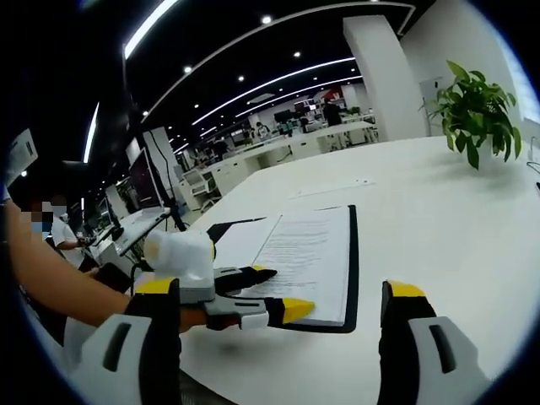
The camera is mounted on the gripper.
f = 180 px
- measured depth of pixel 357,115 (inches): 177.2
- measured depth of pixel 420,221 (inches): 10.7
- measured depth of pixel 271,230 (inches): 17.2
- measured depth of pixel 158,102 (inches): 105.1
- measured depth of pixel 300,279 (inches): 10.4
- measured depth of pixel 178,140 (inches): 205.4
